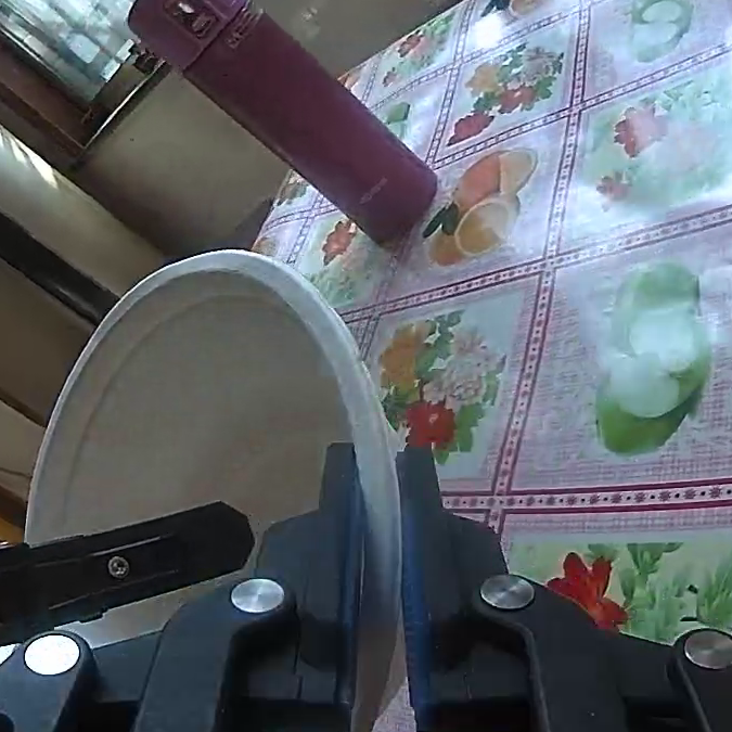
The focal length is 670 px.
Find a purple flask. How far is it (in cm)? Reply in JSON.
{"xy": [193, 16], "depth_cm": 34.3}
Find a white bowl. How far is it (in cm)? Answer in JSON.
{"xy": [218, 384], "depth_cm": 18.5}
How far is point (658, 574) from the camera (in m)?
0.191
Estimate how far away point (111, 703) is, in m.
0.060
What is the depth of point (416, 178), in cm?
43.6
